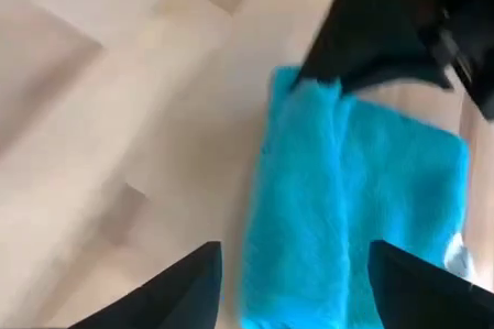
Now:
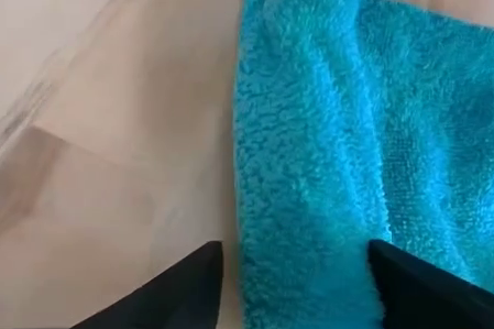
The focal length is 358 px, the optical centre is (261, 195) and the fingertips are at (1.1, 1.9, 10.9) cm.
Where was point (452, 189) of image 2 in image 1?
[409, 245]
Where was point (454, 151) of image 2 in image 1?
[412, 217]
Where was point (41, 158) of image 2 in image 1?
[130, 208]
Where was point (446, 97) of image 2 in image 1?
[407, 176]
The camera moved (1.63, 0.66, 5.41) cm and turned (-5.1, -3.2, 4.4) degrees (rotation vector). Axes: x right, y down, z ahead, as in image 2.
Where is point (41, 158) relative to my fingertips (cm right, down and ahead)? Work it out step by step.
Match in image 1: (130, 208)
Lens distortion: small
With the camera's turn undone = (130, 208) rotated by (5.1, 3.2, -4.4) degrees = (152, 185)
Disparity in x = 152 − 41 = 111 px
Pixels from centre = 152 − 261 = -109 px
Depth = (focal length × move right − pixels from centre × move ahead) ÷ disparity = (358 × 1.63 − (-109) × 5.41) ÷ 111 = (583.54 − (-589.69)) ÷ 111 = 1173.23 ÷ 111 = 10.6 cm
Right of the camera = (x − centre x) × depth ÷ focal length = (41 − 261) × 10.6 ÷ 358 = -6.5 cm
Down from the camera = (y − centre y) × depth ÷ focal length = (158 − 195) × 10.6 ÷ 358 = -1.1 cm
Offset = (right, down, depth) − fingertips = (-6.5, -1.1, 10.6) − (1.1, 1.9, 10.9) = (-7.6, -3.0, -0.3) cm
If I closed now, would that point be between the fingertips? no
